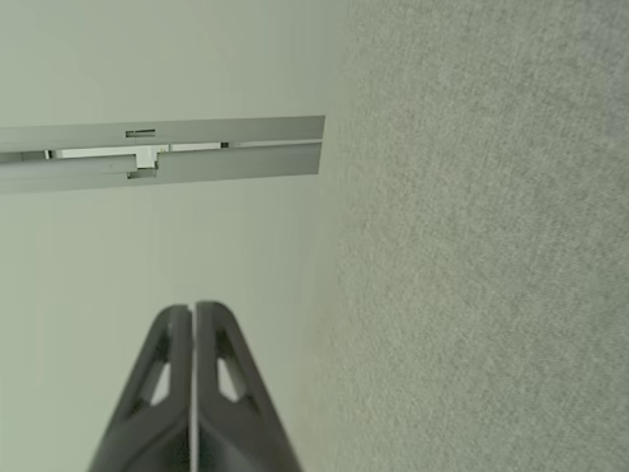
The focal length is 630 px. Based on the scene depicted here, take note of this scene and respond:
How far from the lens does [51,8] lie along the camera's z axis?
0.635 m

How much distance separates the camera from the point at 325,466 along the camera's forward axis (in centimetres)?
42.0

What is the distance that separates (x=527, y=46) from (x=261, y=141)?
581mm

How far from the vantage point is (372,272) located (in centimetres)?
33.0

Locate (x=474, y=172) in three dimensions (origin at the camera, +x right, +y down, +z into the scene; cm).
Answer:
(5.5, -2.2, 24.0)

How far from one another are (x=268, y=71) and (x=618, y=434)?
24.20 inches

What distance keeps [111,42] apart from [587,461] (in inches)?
24.54

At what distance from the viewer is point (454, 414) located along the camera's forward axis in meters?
0.255

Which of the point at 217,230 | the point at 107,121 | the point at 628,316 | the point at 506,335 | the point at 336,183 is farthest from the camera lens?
the point at 217,230

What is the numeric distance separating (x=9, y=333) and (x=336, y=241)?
2.038ft

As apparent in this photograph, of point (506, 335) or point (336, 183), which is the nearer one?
point (506, 335)

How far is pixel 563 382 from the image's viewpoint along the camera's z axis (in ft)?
0.654

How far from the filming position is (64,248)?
0.774 meters

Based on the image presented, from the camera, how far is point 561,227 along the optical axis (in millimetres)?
199

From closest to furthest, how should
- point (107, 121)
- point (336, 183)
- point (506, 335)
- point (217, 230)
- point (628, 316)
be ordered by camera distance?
point (628, 316) < point (506, 335) < point (336, 183) < point (107, 121) < point (217, 230)

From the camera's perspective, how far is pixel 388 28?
1.026 feet

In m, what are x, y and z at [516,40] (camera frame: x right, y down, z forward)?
(0.061, -0.060, 0.217)

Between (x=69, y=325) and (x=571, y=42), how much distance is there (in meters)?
0.778

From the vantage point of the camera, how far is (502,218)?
22.6 centimetres

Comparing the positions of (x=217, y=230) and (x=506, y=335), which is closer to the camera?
(x=506, y=335)

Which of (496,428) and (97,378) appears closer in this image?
(496,428)

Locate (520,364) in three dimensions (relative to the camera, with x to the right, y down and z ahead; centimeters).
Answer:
(6.4, 4.2, 21.8)

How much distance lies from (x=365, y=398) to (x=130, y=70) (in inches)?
19.57
